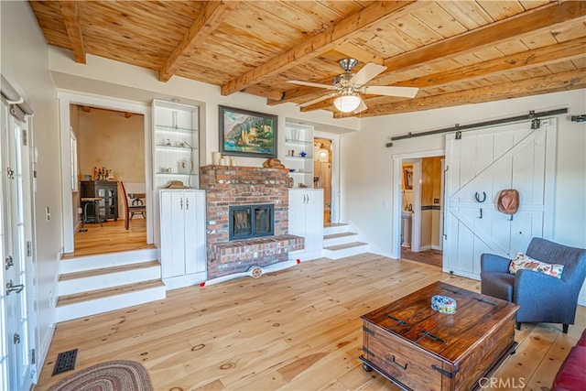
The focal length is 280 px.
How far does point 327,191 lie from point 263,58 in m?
6.21

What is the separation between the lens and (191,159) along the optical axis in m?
4.80

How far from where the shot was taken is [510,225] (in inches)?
166

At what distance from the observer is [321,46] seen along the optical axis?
2.68 metres

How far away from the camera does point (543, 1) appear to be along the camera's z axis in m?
2.20

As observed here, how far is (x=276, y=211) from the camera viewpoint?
16.3ft

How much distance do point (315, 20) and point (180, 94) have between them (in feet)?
8.11

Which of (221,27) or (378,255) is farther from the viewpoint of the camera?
(378,255)

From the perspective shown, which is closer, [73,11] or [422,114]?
[73,11]

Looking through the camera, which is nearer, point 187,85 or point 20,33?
point 20,33

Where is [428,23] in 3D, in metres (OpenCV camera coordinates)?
(1.24, -1.58, 2.54)

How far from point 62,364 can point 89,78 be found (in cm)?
317

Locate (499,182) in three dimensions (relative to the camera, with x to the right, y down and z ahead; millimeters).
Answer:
(3224, -200, 4309)

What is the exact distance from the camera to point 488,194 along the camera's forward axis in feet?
14.5

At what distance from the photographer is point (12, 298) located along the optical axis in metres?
1.75

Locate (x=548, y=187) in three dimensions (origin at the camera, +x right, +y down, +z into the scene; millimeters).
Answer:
(3553, -115, 3844)

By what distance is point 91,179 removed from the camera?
7.33 metres

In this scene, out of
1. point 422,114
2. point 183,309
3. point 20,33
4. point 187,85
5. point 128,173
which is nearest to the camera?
point 20,33

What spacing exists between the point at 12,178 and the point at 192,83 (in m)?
2.86

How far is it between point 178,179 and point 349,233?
12.9ft

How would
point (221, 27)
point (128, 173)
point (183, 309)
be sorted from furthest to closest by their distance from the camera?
point (128, 173)
point (183, 309)
point (221, 27)

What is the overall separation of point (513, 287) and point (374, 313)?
1.84 m

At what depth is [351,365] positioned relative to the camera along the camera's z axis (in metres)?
2.36
